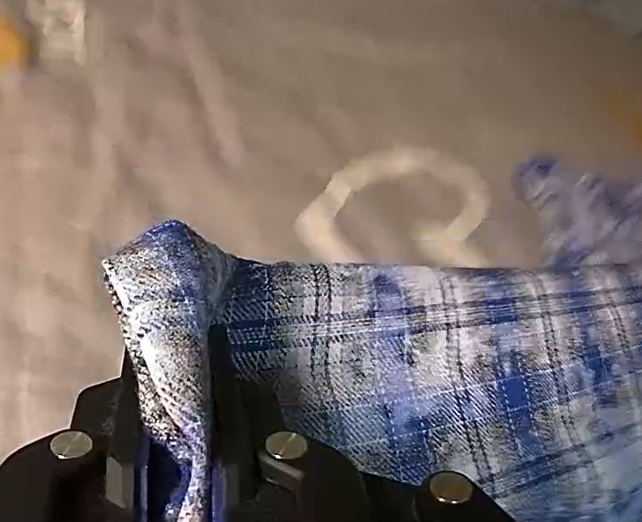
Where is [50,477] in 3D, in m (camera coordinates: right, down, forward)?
(-0.035, 0.031, 0.064)

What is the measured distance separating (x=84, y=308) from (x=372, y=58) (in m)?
0.266

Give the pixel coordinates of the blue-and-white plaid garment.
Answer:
(567, 364)

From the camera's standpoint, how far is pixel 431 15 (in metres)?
0.418

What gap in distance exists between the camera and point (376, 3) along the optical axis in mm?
409

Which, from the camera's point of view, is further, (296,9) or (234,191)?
(296,9)

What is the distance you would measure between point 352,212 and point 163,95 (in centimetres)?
12.0

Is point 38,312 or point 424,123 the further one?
point 424,123

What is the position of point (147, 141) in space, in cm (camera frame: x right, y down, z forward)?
(-8.4, -5.8, 24.7)

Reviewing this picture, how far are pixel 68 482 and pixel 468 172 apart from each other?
281 mm

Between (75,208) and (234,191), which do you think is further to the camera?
(234,191)

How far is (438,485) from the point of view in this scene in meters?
0.074

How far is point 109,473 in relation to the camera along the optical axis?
2.74 inches

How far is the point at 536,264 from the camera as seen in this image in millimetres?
273

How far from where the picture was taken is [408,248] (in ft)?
0.843

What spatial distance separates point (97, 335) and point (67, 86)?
0.153 m

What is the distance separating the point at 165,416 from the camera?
8.4 centimetres

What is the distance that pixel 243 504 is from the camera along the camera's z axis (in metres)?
0.069
